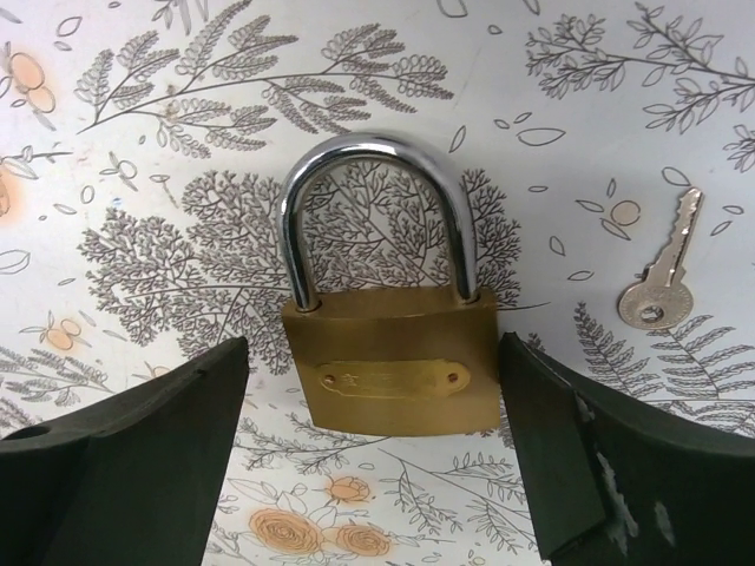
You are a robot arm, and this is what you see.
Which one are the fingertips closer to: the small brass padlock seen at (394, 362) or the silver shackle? small brass padlock
